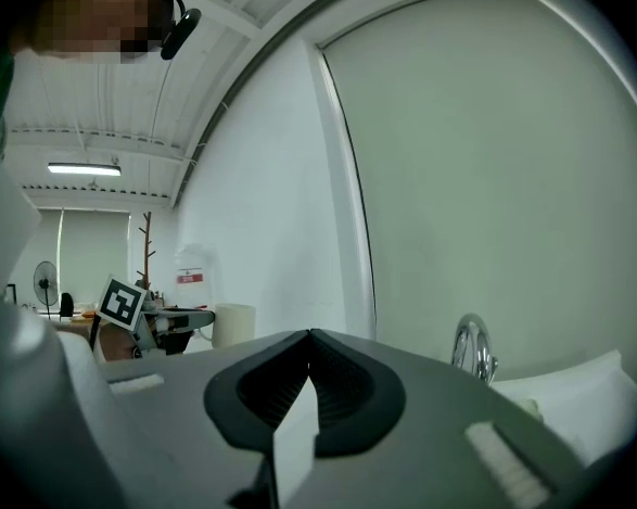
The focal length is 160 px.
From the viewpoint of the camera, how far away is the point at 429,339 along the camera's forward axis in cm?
40.7

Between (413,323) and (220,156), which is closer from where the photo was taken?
(413,323)

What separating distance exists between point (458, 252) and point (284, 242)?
22.80 inches

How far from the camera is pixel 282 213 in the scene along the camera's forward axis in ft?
2.137

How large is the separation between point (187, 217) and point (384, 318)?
2.739 metres

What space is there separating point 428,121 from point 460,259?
453 millimetres

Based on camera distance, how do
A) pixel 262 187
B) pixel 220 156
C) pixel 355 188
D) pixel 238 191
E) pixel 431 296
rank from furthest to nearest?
1. pixel 220 156
2. pixel 238 191
3. pixel 262 187
4. pixel 355 188
5. pixel 431 296

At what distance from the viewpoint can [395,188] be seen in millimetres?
480

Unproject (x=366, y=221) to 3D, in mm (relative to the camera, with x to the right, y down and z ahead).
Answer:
(155, -105, 515)

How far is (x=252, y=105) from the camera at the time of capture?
0.889 m

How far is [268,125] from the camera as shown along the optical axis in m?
0.738

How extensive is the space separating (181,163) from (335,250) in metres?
2.828

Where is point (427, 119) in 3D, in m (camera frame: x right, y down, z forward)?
(0.364, -0.441, 0.392)

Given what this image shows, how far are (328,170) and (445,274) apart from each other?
0.485m

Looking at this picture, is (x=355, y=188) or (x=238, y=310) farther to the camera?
(x=355, y=188)

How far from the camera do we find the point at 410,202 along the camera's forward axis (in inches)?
17.76

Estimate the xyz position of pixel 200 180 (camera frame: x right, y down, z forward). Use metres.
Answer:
(-1.427, -0.894, 1.610)

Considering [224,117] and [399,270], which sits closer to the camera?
[399,270]

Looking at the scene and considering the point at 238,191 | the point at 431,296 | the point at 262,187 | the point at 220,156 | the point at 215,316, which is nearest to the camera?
the point at 215,316

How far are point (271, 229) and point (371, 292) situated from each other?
477 mm

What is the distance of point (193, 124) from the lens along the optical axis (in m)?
1.422

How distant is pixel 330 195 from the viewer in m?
0.523

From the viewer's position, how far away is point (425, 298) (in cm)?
42.3
